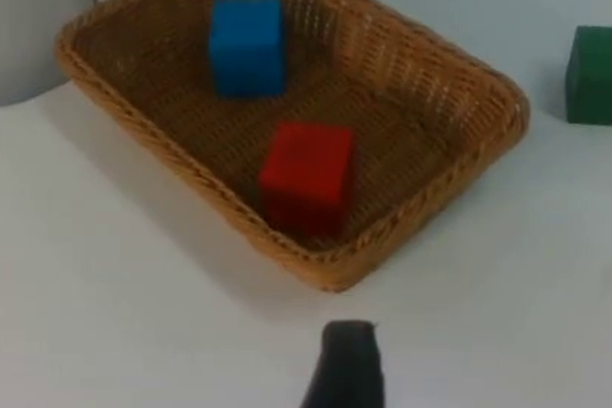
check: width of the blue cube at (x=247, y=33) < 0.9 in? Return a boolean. false
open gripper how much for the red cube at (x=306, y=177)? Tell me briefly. The width of the red cube at (x=306, y=177) is 2.1 in.
